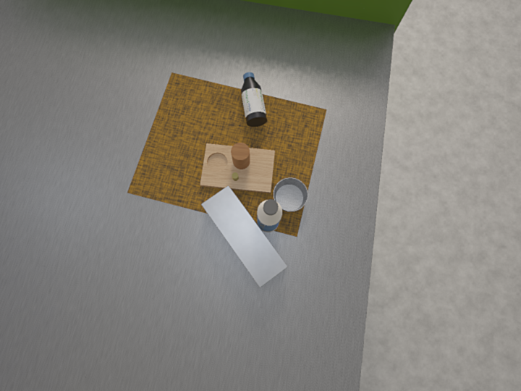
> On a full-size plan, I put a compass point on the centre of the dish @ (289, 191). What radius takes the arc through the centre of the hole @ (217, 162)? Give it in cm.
20.1 cm
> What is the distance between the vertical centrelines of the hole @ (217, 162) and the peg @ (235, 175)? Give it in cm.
6.2 cm
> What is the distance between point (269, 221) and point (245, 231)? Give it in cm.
8.4 cm
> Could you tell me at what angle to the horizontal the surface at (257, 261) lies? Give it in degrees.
0 deg
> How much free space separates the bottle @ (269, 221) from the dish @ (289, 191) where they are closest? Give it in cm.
1.2 cm
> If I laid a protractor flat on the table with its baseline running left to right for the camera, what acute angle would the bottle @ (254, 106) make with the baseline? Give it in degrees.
80 deg
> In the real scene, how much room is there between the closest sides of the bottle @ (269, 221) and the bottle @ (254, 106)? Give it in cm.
22.6 cm
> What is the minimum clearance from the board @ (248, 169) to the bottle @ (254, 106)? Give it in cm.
5.9 cm
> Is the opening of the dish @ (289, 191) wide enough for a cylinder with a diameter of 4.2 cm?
yes
